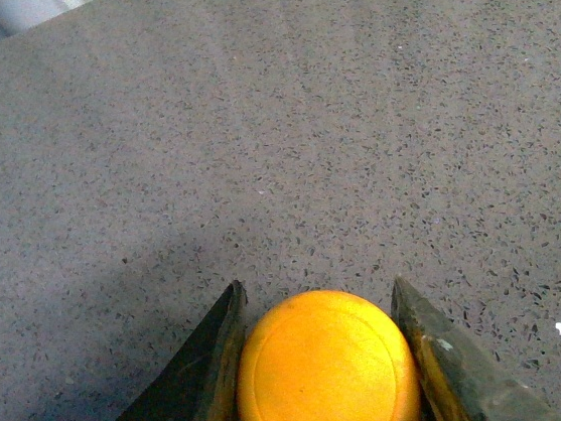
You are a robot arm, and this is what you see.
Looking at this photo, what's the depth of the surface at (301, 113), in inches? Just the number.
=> 9.1
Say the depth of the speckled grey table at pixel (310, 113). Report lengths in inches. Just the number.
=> 9.0
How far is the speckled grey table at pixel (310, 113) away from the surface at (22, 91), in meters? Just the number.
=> 0.237
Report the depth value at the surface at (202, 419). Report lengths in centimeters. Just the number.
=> 6.3
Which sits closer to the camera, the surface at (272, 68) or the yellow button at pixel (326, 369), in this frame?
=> yellow button at pixel (326, 369)
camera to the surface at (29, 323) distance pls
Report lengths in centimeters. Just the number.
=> 18.3
